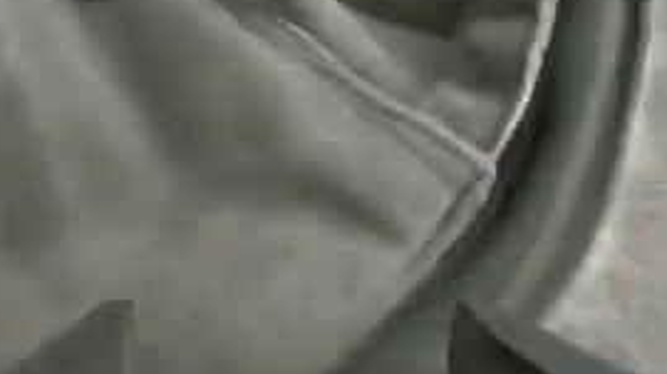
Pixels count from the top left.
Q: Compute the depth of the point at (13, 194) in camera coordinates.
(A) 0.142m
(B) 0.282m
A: A
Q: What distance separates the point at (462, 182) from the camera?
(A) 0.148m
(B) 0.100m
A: A
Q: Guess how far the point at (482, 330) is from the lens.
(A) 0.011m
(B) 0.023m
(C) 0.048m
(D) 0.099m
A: D
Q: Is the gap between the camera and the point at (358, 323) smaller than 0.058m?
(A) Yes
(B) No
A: B
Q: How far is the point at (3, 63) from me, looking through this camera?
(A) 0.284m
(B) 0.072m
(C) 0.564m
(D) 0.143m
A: D
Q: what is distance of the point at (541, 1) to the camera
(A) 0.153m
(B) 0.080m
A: A
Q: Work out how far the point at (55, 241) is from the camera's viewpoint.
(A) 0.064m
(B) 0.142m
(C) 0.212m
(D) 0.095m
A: B
